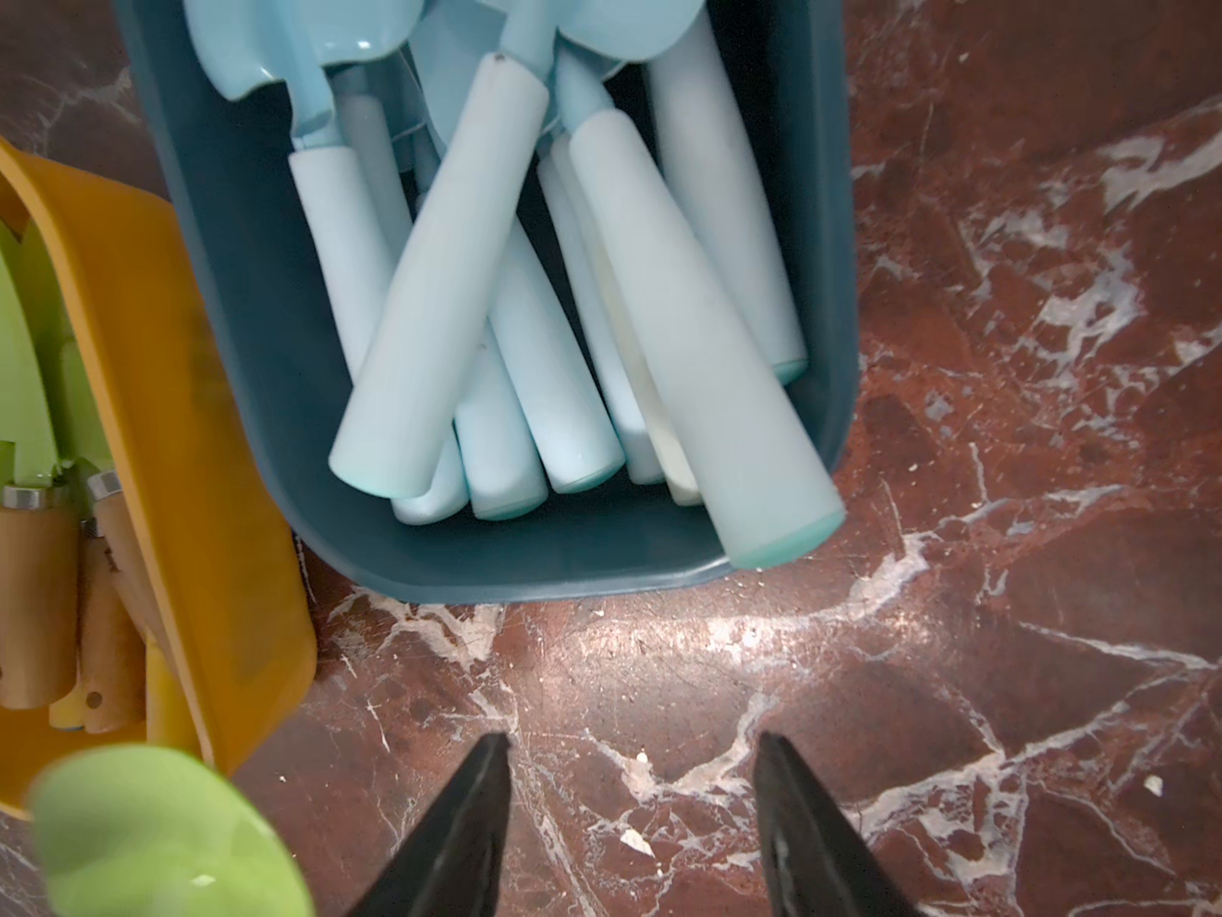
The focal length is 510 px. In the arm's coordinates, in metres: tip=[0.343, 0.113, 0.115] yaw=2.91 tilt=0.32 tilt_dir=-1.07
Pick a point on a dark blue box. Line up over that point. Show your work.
Dark blue box: at (245, 278)
Going straight down, the gripper lands at: (695, 534)
Offset right in the picture ≈ -0.130 m
Offset up in the picture ≈ 0.084 m
Picture right, in the arm's axes = (cos(yaw), sin(yaw)) = (cos(2.91), sin(2.91)) = (-0.973, 0.230)
Picture up, in the arm's axes = (-sin(yaw), cos(yaw)) = (-0.230, -0.973)
Move = offset right × picture right + offset up × picture up = -0.130 × (-0.973, 0.230) + 0.084 × (-0.230, -0.973) = (0.107, -0.112) m
Target = tip + move = (0.343, 0.113) + (0.107, -0.112) = (0.450, 0.001) m
Distance to move = √(0.107² + (-0.112)²) = 0.155 m
Lined up before moving (within 0.02 m)? 0.155 ≥ 0.02, so no
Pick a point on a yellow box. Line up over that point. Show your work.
Yellow box: at (174, 396)
Going straight down, the gripper lands at: (695, 534)
Offset right in the picture ≈ -0.180 m
Offset up in the picture ≈ 0.050 m
Picture right, in the arm's axes = (cos(yaw), sin(yaw)) = (cos(2.91), sin(2.91)) = (-0.973, 0.230)
Picture up, in the arm's axes = (-sin(yaw), cos(yaw)) = (-0.230, -0.973)
Move = offset right × picture right + offset up × picture up = -0.180 × (-0.973, 0.230) + 0.050 × (-0.230, -0.973) = (0.164, -0.090) m
Target = tip + move = (0.343, 0.113) + (0.164, -0.090) = (0.507, 0.023) m
Distance to move = √(0.164² + (-0.090)²) = 0.187 m
Lined up before moving (within 0.02 m)? 0.187 ≥ 0.02, so no
